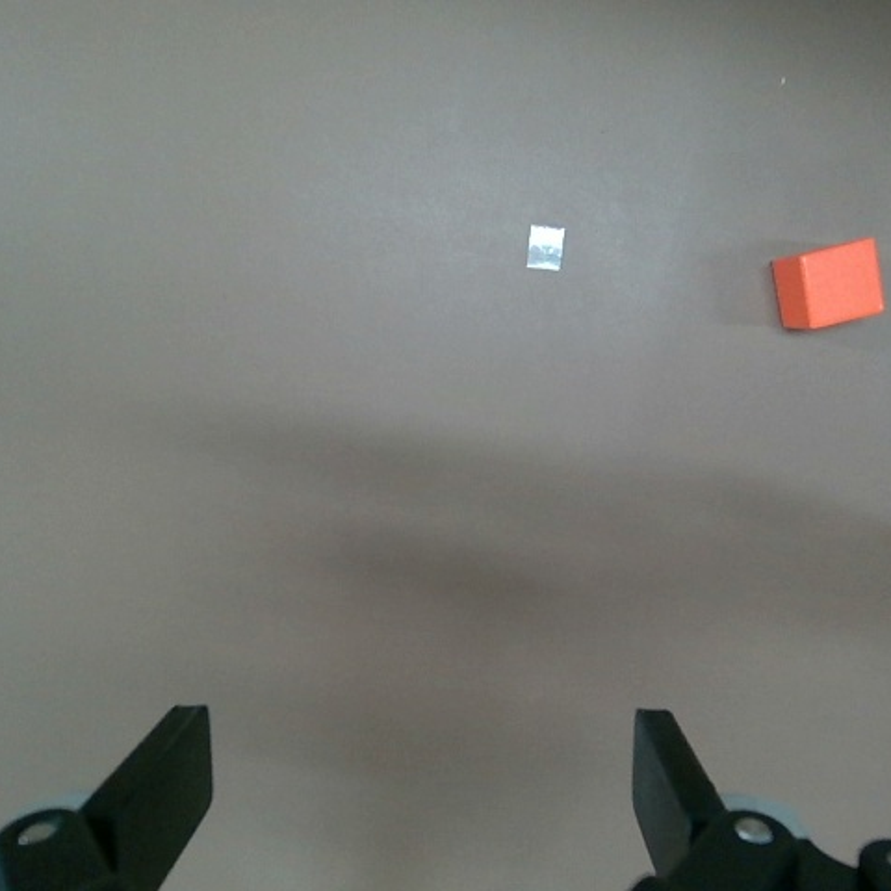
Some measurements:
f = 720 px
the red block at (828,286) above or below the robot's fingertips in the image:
Above
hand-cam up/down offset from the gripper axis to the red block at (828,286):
Up: 0.14 m
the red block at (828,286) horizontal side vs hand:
Right
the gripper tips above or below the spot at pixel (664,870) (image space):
Above
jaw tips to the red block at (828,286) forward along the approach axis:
0.32 m
